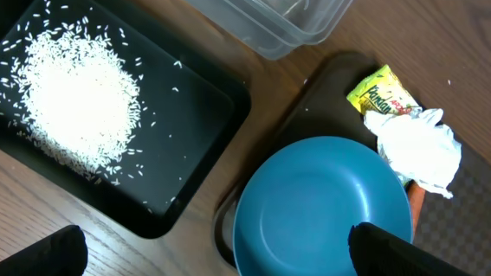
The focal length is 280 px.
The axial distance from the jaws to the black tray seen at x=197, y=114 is 0.234 m.
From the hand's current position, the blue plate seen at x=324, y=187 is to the right.
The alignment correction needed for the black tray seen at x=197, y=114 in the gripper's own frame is 0.021 m to the left and 0.044 m down.
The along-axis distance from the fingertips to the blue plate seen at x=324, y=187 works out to 0.210 m.
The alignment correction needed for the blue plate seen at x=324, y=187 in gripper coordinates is 0.132 m to the right and 0.129 m down.
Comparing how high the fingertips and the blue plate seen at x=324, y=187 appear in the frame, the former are lower.
